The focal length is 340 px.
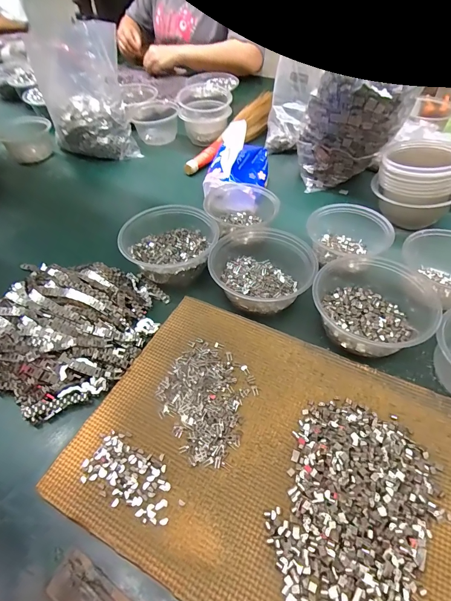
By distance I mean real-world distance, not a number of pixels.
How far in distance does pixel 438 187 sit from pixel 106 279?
49.5cm

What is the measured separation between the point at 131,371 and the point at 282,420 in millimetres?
176

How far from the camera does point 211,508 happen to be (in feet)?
0.959

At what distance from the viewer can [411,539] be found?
26.9 centimetres

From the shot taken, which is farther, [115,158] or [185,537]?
[115,158]

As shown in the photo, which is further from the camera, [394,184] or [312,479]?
[394,184]

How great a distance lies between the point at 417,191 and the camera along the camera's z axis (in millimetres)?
513

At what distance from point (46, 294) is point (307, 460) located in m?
0.341

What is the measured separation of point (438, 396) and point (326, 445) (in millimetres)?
141

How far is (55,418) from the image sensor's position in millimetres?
356

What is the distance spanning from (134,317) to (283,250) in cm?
23.2

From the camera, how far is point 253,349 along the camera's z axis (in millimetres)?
400

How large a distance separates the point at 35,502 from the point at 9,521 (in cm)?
2.5

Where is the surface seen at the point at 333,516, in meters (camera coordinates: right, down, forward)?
(0.090, 0.180, 0.281)

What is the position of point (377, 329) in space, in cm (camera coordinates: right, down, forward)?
(18.0, 3.5, 39.8)

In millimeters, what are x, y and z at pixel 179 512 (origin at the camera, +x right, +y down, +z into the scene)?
(-39, 183, 290)

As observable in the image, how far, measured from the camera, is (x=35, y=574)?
0.881ft

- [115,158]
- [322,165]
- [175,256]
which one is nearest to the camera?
[175,256]

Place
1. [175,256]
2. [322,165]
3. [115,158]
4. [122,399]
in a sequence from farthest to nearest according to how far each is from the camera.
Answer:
[115,158]
[322,165]
[175,256]
[122,399]

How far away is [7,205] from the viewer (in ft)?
2.064

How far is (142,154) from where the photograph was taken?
726 millimetres

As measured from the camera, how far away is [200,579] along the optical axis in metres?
0.260

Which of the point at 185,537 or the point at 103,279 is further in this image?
the point at 103,279
